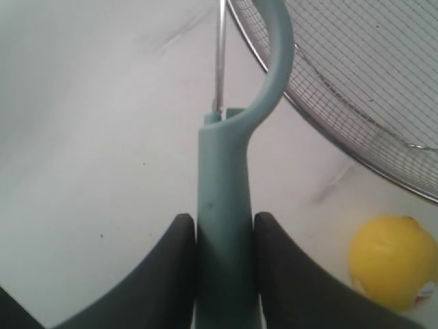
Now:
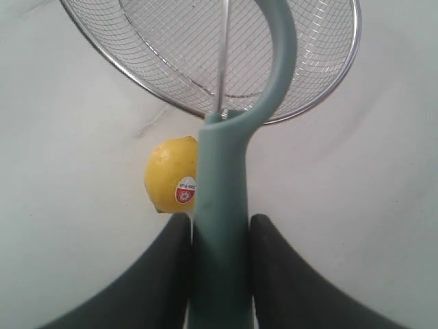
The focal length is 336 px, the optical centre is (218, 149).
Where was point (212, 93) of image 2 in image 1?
[411, 145]
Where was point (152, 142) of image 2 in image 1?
[336, 208]
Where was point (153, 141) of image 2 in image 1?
[337, 207]
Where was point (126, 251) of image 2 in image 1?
out of view
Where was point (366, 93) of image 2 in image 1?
out of view
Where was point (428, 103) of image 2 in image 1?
out of view
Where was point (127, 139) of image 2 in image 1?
[305, 204]
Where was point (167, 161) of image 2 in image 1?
[395, 259]
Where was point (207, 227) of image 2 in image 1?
moved
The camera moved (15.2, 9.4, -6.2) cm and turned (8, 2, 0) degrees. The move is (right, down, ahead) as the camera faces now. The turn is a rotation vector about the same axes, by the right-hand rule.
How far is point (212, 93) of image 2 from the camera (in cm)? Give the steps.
Same point in image 1: (411, 145)
Lens distortion: small
With the camera's turn undone = (411, 145) rotated by (-8, -2, 0) degrees = (397, 192)
Disparity in x = 397 - 212 = 185 px
Pixels from centre = 397 - 218 = 179 px
Depth = (focal length × move right - pixels from centre × move ahead) / disparity = (336 × 15.2 - 179 × (-6.2)) / 185 = (5107.2 - (-1109.8)) / 185 = 6217 / 185 = 33.6 cm
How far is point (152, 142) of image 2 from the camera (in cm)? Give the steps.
Same point in image 1: (336, 208)
Lens distortion: small
With the camera's turn undone = (336, 208) rotated by (-8, -2, 0) degrees = (327, 257)
Disparity in x = 327 - 152 = 175 px
Pixels from centre = 327 - 218 = 109 px
Depth = (focal length × move right - pixels from centre × move ahead) / disparity = (336 × 15.2 - 109 × (-6.2)) / 175 = (5107.2 - (-675.8)) / 175 = 5783 / 175 = 33.0 cm
